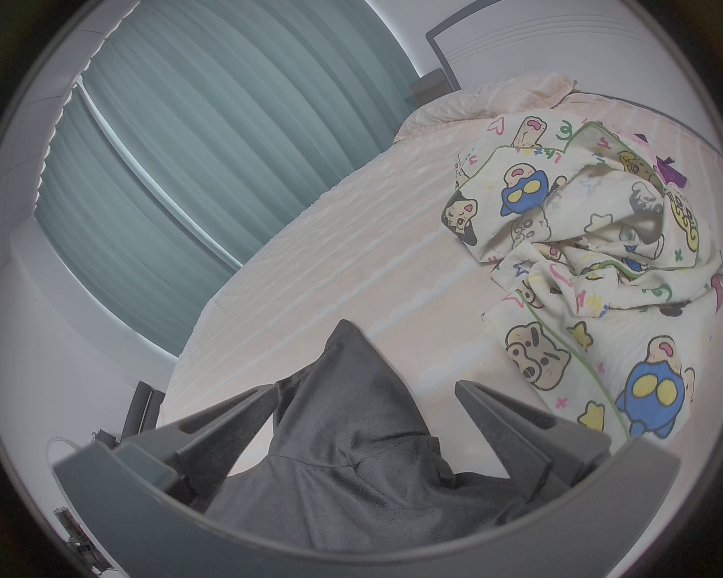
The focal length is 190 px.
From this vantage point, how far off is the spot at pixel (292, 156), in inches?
39.9 inches.
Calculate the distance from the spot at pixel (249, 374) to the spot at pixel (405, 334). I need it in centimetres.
28.3 centimetres.
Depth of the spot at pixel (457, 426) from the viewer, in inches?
4.3 inches.
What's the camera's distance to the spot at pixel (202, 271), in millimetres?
1259 millimetres.
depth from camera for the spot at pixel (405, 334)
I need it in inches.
7.2 inches.
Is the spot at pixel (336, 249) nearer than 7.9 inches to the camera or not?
No.
